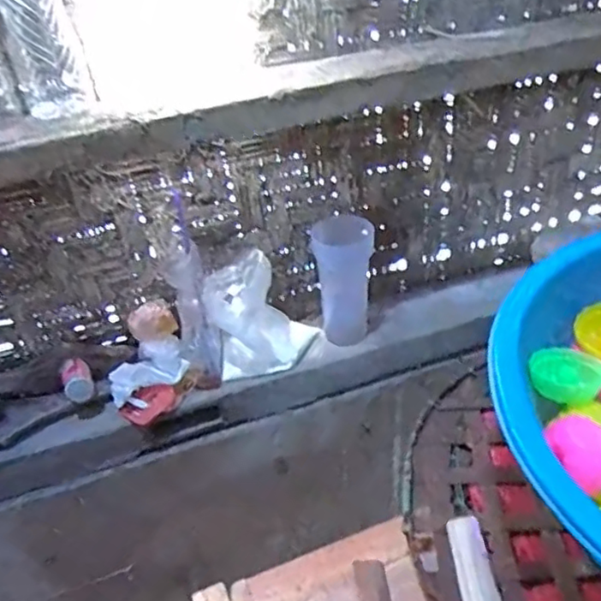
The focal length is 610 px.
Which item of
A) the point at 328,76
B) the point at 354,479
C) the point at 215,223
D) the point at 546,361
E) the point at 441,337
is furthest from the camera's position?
the point at 354,479

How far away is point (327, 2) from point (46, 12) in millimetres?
285

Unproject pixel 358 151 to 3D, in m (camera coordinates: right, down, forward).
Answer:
(0.073, -0.183, 0.791)

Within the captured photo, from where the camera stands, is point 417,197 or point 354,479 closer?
point 417,197

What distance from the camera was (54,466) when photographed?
0.749m

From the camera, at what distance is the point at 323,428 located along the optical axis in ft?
2.877

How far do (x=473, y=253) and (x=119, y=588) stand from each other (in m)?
0.739

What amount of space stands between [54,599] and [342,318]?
58.0cm

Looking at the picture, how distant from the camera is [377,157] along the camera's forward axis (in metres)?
0.804

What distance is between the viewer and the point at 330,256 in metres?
0.794

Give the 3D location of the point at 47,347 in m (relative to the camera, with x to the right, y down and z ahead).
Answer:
(-0.320, 0.061, 0.776)

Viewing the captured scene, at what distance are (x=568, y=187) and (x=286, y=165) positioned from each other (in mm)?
448

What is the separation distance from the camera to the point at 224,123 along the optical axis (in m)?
0.638

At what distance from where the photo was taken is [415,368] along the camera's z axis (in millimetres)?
871

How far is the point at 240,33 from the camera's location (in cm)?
67.4

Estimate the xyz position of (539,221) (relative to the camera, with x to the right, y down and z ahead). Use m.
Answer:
(0.365, -0.117, 0.949)

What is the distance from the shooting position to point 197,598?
495 millimetres

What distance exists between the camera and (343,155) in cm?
79.0

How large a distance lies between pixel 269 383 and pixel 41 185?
0.363 metres

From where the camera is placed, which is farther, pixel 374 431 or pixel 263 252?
pixel 374 431

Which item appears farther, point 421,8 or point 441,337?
point 441,337

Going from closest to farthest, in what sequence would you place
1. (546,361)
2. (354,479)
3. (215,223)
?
1. (546,361)
2. (215,223)
3. (354,479)

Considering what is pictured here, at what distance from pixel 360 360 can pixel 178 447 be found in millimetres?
271
